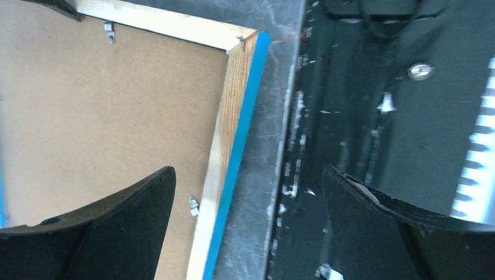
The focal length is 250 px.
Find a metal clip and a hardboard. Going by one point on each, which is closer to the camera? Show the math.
Metal clip: at (108, 24), depth ~ 20.0 cm
Hardboard: at (108, 106), depth ~ 22.0 cm
Compare the depths: 20.0 < 22.0
Closer to the camera: metal clip
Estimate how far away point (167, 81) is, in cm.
19.3
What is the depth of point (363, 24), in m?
0.166
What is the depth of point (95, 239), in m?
0.073
